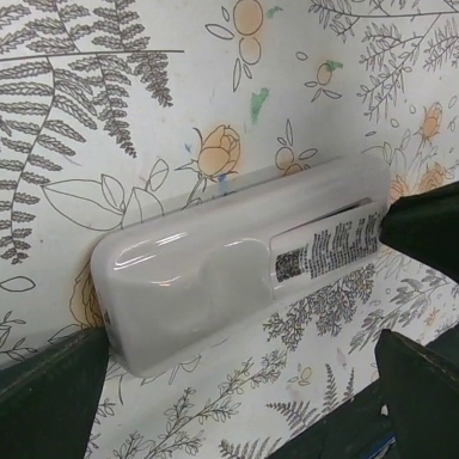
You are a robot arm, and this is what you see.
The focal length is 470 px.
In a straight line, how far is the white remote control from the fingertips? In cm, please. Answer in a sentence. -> That's about 2.9 cm.
